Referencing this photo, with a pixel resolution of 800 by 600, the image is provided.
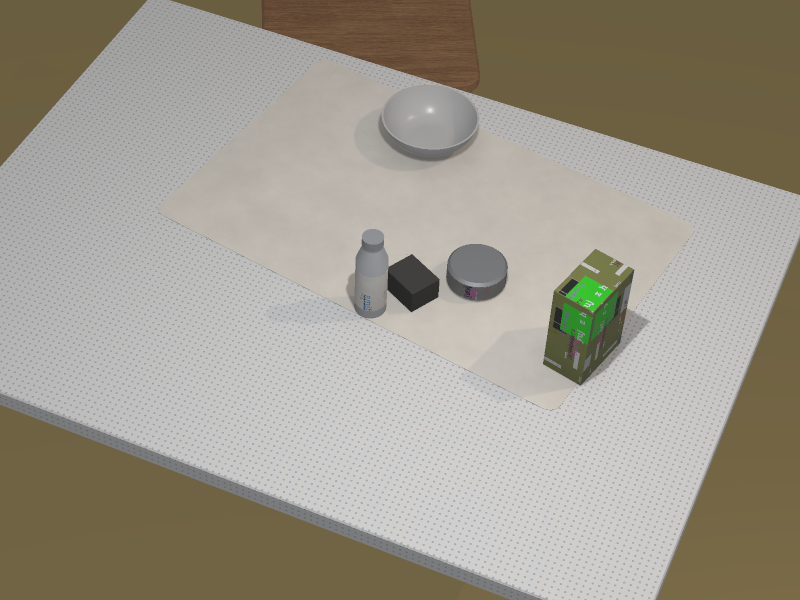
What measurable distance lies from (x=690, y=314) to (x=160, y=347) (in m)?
0.736

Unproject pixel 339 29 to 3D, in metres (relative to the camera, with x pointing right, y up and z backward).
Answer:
(-0.125, 0.558, -3.667)

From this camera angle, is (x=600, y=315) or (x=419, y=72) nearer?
(x=600, y=315)

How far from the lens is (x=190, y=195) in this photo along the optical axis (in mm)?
2609

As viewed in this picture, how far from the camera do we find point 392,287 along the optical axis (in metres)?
2.478

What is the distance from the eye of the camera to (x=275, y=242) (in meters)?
2.550

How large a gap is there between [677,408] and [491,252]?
34.8cm

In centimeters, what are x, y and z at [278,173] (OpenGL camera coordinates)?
(-18.1, 18.8, -264.9)

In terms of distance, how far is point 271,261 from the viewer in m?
2.524

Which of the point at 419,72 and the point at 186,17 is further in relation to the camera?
the point at 419,72

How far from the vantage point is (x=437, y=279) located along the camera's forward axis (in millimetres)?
2460

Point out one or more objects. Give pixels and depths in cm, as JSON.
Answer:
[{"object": "can", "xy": [476, 272], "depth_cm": 247.6}, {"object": "bottle", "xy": [371, 275], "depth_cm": 239.4}]

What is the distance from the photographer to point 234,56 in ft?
9.290

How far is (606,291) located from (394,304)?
1.063 ft

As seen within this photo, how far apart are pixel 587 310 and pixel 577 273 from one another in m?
0.064

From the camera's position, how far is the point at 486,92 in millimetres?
4258

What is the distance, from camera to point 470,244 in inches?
98.95

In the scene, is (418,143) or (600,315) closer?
(600,315)
